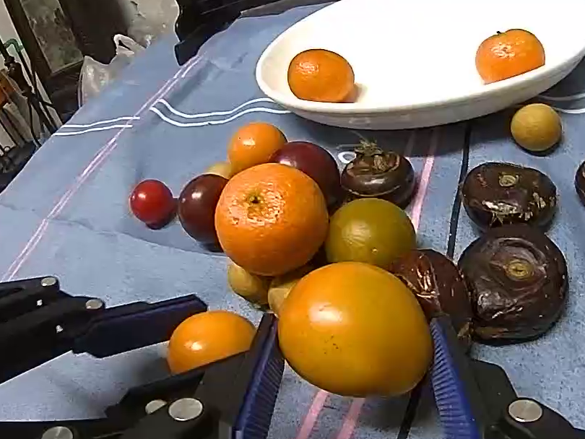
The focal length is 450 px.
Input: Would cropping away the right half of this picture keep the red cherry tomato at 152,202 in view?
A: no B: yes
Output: B: yes
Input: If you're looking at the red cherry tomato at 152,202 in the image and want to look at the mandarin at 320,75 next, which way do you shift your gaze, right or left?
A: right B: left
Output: A: right
